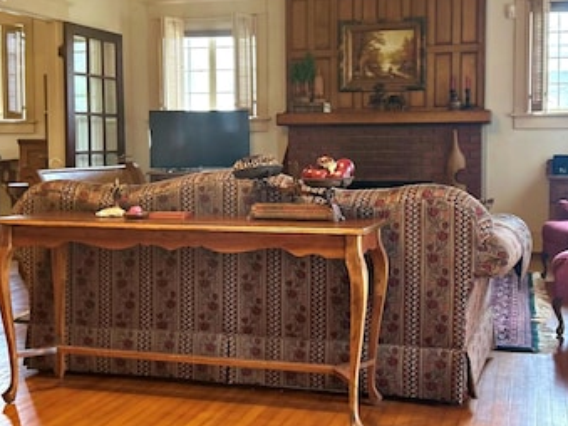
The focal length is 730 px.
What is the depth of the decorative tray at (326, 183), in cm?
298.6
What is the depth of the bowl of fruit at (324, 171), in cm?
300.2
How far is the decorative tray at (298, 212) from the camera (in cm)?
291.6
